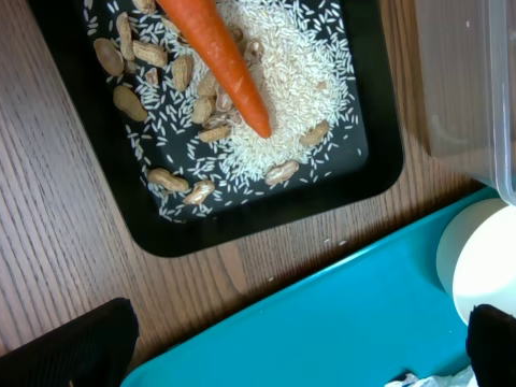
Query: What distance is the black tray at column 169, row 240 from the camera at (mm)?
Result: approximately 242 mm
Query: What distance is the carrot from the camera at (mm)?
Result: approximately 206 mm
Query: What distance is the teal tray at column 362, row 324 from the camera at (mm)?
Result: approximately 315 mm
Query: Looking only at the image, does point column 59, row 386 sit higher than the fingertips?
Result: no
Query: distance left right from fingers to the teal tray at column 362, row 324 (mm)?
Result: right 54 mm
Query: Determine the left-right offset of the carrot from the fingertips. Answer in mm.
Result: left 53 mm
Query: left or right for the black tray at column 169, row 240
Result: left
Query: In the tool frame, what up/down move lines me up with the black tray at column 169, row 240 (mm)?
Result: down 63 mm
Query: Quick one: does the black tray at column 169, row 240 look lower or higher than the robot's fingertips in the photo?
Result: higher
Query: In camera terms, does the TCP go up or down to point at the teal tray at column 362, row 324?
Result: down
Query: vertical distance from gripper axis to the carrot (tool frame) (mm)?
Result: up 57 mm
